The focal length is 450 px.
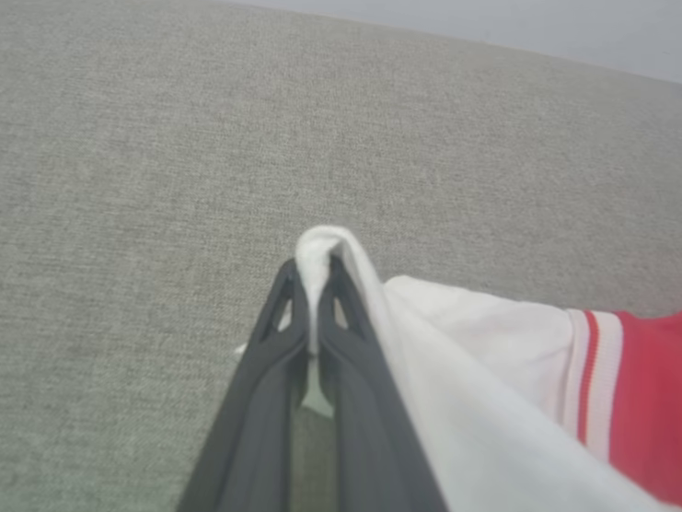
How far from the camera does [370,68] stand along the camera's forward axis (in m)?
0.275

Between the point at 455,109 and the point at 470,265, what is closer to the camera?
the point at 470,265

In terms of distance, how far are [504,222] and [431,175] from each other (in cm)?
3.9

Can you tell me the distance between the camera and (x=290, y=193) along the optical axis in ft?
0.605

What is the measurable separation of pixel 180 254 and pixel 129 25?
0.644 feet

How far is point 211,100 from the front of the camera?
0.721ft

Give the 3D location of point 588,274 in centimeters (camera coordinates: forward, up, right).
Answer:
(18.5, -0.8, 10.1)

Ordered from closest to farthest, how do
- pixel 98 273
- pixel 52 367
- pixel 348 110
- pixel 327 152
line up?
pixel 52 367, pixel 98 273, pixel 327 152, pixel 348 110

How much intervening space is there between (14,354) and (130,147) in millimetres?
97

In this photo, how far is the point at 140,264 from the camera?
150 mm

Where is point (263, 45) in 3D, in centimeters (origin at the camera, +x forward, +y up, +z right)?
(27.4, 13.2, -4.8)

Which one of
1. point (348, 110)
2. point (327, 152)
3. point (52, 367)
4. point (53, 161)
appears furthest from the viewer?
point (348, 110)

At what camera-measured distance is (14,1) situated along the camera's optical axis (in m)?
0.271

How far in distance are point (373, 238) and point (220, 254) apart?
2.30 inches

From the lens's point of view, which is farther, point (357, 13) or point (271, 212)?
point (357, 13)

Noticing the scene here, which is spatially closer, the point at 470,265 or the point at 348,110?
the point at 470,265

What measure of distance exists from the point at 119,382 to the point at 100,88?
15.5cm

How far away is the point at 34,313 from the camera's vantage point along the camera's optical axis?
133 millimetres

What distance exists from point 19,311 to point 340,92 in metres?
0.184

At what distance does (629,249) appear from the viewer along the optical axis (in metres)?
0.199

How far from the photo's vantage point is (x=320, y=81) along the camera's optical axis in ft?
0.825

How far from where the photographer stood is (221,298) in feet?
0.485

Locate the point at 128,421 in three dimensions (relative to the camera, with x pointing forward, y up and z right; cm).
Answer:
(12.1, -4.5, -5.8)
